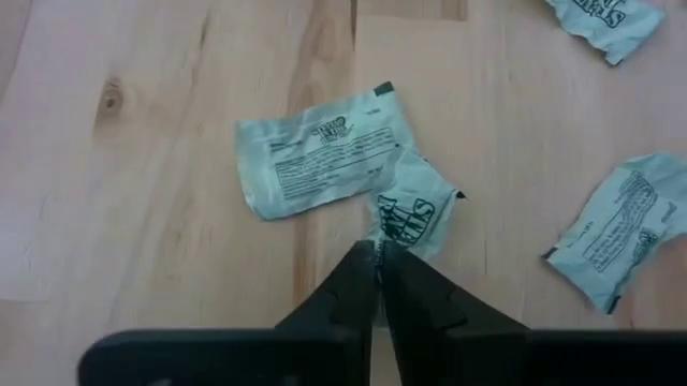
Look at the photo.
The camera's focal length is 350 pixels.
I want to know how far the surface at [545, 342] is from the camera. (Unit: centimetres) Close to 3.4 cm.
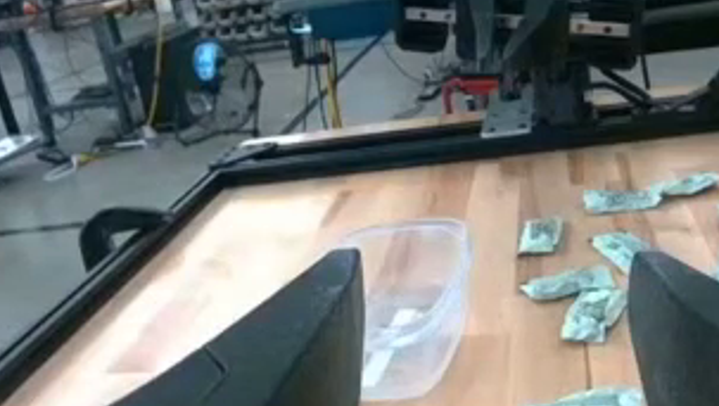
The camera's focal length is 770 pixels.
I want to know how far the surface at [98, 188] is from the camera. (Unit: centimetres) Close to 305.5 cm.
